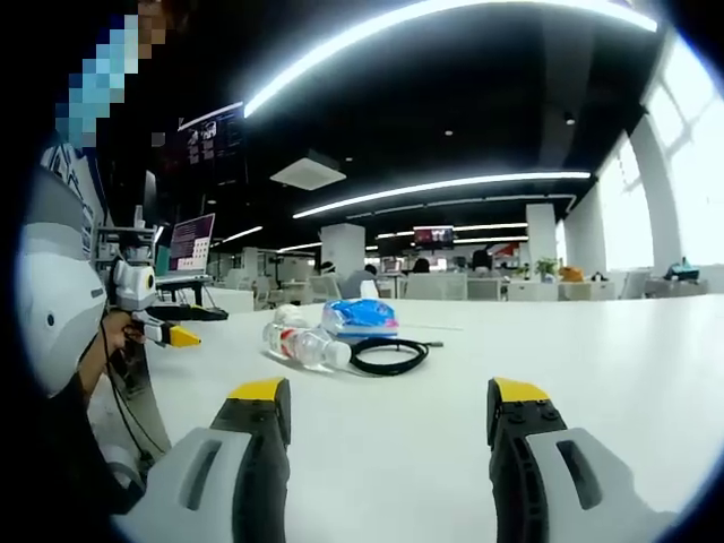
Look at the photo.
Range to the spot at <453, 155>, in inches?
140.5in
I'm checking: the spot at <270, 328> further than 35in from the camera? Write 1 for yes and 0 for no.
0
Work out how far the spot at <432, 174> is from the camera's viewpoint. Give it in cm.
429.7cm
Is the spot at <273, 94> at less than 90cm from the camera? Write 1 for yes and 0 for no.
0
